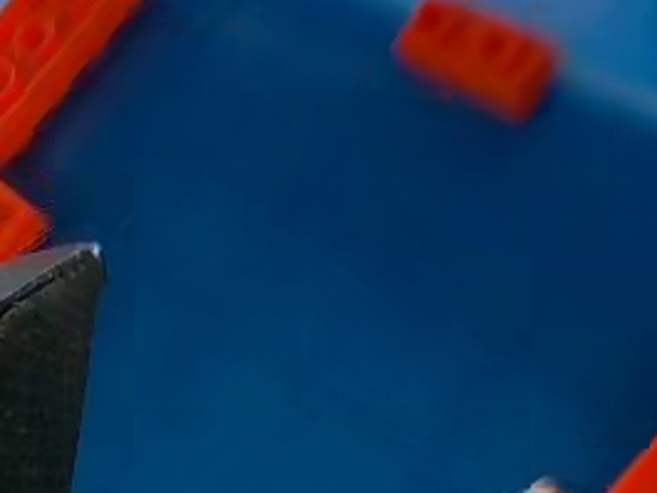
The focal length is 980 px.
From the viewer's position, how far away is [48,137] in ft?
0.748

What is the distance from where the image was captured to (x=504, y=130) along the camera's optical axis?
18.6cm

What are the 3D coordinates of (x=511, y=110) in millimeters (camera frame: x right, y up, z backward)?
(34, 25, -183)

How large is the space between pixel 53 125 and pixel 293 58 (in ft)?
0.204

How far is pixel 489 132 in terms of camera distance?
18.7 cm

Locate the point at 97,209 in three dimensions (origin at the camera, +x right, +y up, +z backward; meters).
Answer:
(-0.051, 0.008, -0.215)

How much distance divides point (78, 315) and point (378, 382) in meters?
0.095

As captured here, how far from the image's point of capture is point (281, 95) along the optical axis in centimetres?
20.9

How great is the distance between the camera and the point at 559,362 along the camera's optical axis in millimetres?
168

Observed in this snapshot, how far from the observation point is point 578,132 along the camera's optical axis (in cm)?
18.0

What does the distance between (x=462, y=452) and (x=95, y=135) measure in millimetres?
112

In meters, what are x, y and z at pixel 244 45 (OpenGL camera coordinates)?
(-0.019, 0.045, -0.217)

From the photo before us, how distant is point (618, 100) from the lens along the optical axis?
0.587 ft

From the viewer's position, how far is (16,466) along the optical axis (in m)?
0.074

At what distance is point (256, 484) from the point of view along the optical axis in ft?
0.590

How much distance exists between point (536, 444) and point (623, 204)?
44mm

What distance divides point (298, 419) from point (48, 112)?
0.102m

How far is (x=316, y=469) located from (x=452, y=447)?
25 millimetres
